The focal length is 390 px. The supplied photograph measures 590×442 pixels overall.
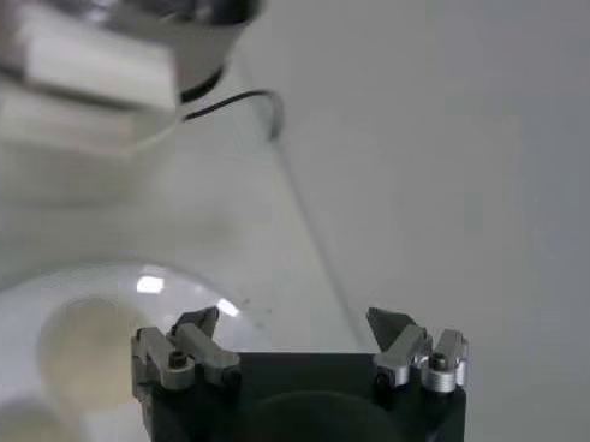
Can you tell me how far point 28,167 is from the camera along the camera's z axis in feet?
1.064

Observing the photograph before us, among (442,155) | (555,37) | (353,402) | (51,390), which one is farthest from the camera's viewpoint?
(442,155)

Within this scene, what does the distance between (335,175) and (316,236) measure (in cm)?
9.0

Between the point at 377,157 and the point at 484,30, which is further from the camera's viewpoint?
the point at 377,157

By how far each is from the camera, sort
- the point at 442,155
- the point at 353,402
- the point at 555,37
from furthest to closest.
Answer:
the point at 442,155 → the point at 555,37 → the point at 353,402

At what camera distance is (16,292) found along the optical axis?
0.905 feet

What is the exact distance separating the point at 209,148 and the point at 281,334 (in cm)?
21.7

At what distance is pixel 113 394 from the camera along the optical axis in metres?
0.290

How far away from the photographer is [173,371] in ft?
0.443

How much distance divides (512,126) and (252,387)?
0.379 m

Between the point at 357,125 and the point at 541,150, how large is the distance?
0.656 feet

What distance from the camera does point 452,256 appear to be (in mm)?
441

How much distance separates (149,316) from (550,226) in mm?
364

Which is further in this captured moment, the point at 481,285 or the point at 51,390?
the point at 481,285

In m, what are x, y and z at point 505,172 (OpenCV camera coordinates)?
(0.209, -0.048, 0.400)

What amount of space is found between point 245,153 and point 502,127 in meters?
0.275

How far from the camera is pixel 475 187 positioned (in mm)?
424

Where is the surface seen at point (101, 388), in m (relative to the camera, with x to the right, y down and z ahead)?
(-0.146, 0.126, 0.287)

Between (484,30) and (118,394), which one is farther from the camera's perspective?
(484,30)

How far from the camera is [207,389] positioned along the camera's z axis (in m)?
0.140

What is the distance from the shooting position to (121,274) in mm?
324

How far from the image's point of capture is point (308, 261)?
0.448 m

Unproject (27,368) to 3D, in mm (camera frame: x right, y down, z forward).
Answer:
(-189, 103, 265)
